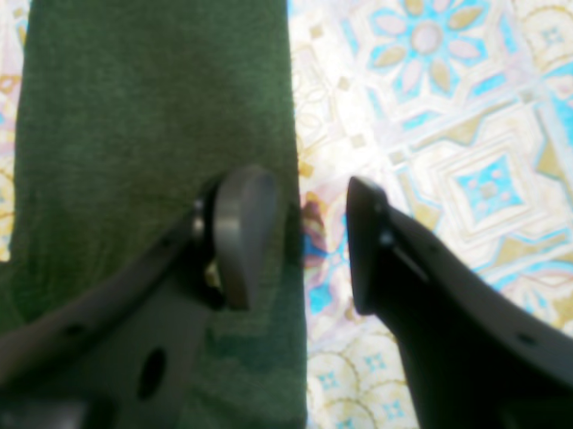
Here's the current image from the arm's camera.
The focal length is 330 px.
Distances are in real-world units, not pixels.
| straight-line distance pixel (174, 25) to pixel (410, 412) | 25.7 centimeters. |
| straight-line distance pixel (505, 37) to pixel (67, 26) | 25.1 centimeters. |
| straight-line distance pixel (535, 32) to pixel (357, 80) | 9.8 centimeters. |
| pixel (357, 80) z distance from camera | 18.0 centimeters. |
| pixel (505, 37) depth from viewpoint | 17.2 centimeters. |
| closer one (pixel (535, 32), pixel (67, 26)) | Pixel (535, 32). |
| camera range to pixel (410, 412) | 17.8 centimeters. |
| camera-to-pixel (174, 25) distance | 19.1 centimeters. |
